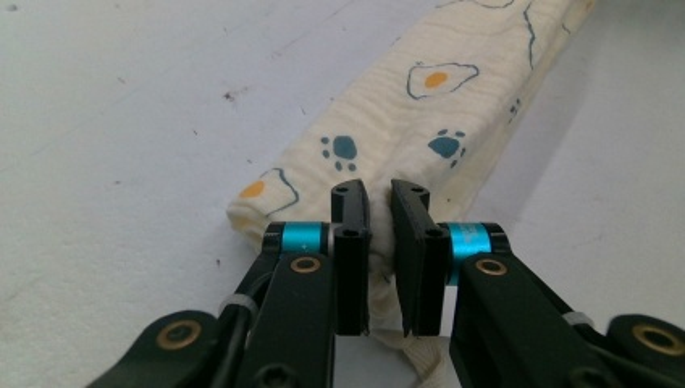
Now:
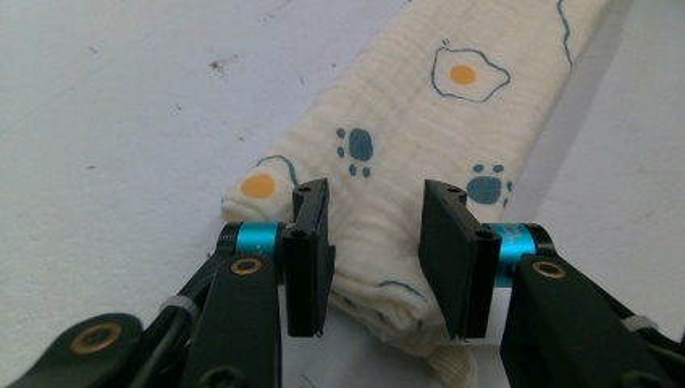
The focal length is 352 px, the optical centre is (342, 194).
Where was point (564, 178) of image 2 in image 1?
[530, 203]
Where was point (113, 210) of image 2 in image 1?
[136, 220]
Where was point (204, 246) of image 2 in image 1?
[215, 253]
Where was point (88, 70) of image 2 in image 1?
[116, 97]
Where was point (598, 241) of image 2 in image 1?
[557, 258]
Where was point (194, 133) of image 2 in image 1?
[208, 155]
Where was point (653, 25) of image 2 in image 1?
[612, 71]
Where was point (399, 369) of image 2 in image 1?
[381, 363]
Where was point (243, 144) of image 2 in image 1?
[250, 166]
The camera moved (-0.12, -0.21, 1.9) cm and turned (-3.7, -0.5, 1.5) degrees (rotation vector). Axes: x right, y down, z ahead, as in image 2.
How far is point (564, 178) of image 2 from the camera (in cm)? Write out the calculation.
In image 1: (530, 203)
Lens distortion: small
Without the rotation = (530, 203) rotated by (3.7, 0.5, -1.5) degrees = (534, 175)
Parallax in x = 534 − 564 = -30 px
Pixels from centre = 534 − 342 = 192 px
Depth = (focal length × move right − pixels from centre × move ahead) / parallax = (352 × (-0.12) − 192 × 1.9) / (-30) = (-42.24 − 364.8) / (-30) = -407.04 / (-30) = 13.6 cm
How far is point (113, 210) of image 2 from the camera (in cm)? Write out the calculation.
In image 1: (136, 220)
Lens distortion: small
Without the rotation = (136, 220) rotated by (3.7, 0.5, -1.5) degrees = (141, 202)
Parallax in x = 141 − 113 = 28 px
Pixels from centre = 141 − 342 = -201 px
Depth = (focal length × move right − pixels from centre × move ahead) / parallax = (352 × (-0.12) − (-201) × 1.9) / 28 = (-42.24 − (-381.9)) / 28 = 339.66 / 28 = 12.1 cm
